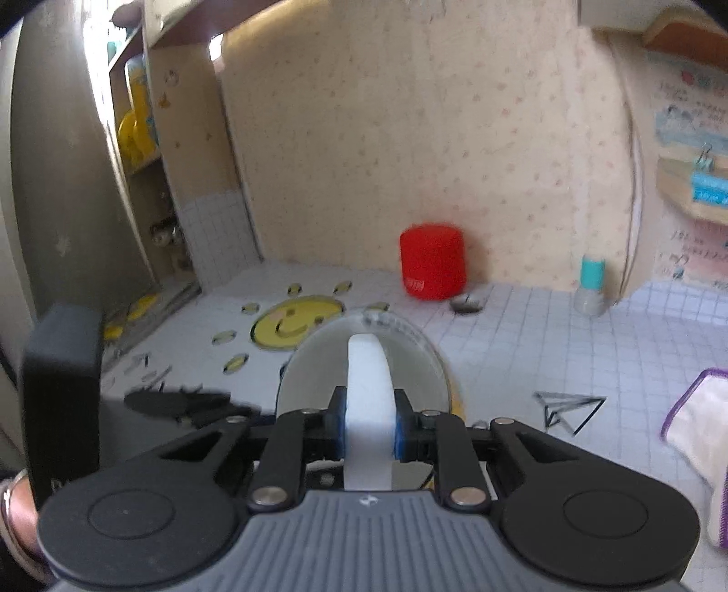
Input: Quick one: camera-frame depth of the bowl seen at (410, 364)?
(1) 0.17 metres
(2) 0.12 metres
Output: 1
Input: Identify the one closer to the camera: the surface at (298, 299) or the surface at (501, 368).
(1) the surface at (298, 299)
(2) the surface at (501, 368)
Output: 2
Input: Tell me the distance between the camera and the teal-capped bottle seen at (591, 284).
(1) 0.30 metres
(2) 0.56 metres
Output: 1
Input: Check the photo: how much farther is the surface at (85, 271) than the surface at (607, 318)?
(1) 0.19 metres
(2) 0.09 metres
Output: 1
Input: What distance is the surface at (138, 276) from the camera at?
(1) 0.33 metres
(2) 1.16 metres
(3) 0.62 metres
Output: 3
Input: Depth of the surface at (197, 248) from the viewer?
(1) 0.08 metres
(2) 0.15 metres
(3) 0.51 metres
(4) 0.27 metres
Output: 3
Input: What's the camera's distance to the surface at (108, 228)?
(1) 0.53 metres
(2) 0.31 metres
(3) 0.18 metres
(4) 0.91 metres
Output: 1
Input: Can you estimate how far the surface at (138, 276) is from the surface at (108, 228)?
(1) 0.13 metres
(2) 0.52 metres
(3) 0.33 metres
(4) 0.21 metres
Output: 1
